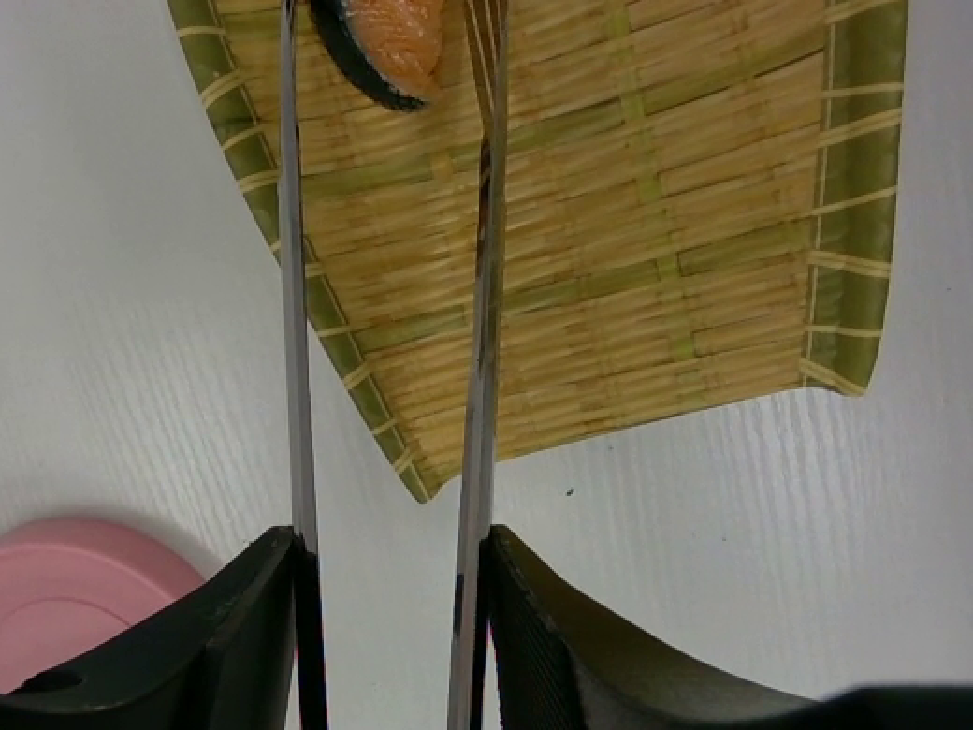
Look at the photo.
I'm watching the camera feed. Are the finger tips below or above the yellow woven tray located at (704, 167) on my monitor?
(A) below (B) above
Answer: (A)
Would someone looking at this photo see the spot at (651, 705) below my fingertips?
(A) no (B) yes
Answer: (B)
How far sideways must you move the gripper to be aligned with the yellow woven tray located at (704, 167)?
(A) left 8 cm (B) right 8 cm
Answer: (B)
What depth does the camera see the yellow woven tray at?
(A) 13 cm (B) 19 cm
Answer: (B)
